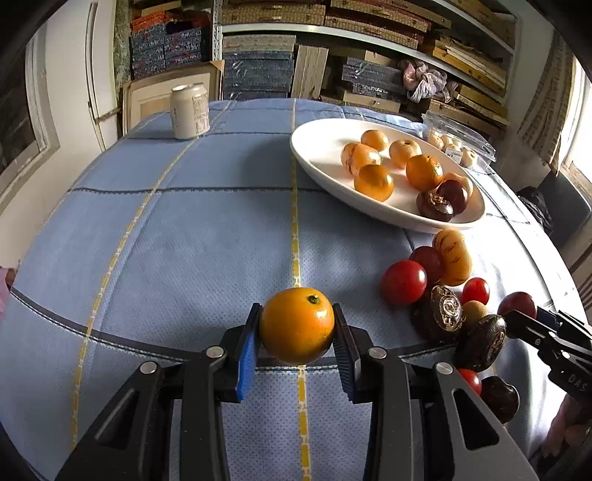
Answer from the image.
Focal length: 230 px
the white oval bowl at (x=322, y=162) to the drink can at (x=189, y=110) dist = 8.7 in.
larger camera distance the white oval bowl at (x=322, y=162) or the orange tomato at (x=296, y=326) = The white oval bowl.
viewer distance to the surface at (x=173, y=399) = 2.4 in.
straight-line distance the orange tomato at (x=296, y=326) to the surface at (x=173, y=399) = 2.3 in.
